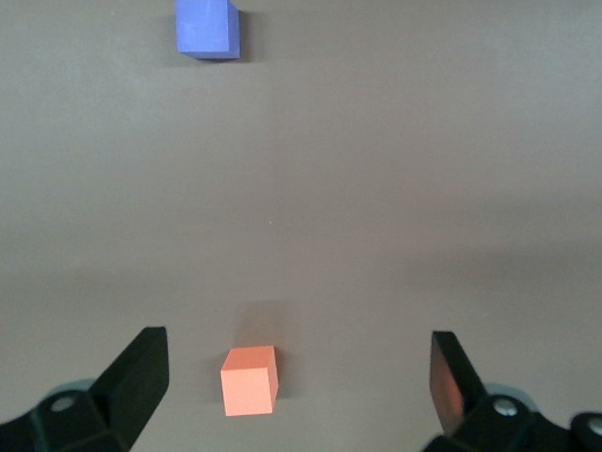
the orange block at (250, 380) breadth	7.5 cm
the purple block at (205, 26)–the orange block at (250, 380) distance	43.6 cm
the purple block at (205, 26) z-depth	50.7 cm
